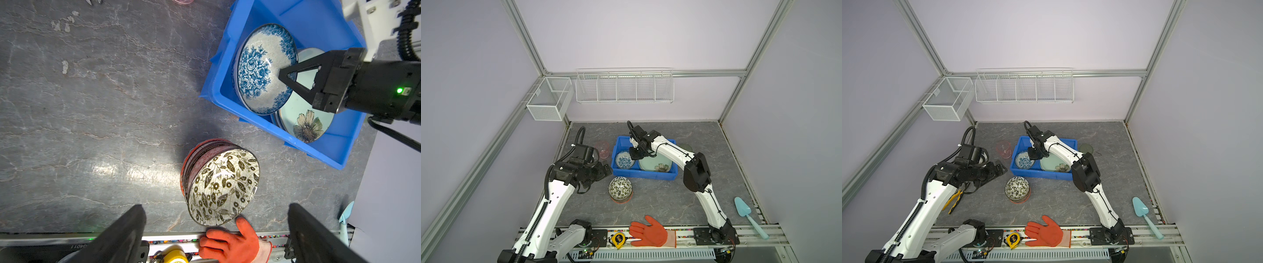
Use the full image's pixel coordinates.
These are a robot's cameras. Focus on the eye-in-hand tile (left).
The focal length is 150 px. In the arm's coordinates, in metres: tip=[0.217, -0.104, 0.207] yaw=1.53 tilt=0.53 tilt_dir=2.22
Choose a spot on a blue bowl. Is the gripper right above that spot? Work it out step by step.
Blue bowl: pixel (262, 68)
Spot straight below the gripper: (166, 145)
Error right in the image ≈ 0.154 m
Error up in the image ≈ 0.126 m
Image right, in the arm's axes = (cos(yaw), sin(yaw)) = (cos(1.53), sin(1.53)) = (0.041, 0.999)
Image up, in the arm's axes = (-sin(yaw), cos(yaw)) = (-0.999, 0.041)
Move = error right × image right + error up × image up = 0.154 × (0.041, 0.999) + 0.126 × (-0.999, 0.041) = (-0.120, 0.159) m
Target = tip + move = (0.217, -0.104) + (-0.120, 0.159) = (0.097, 0.055) m
Length of the move = √((-0.120)² + 0.159²) = 0.199 m
Lined up (within 0.02 m)? 0.199 ≥ 0.02, so no
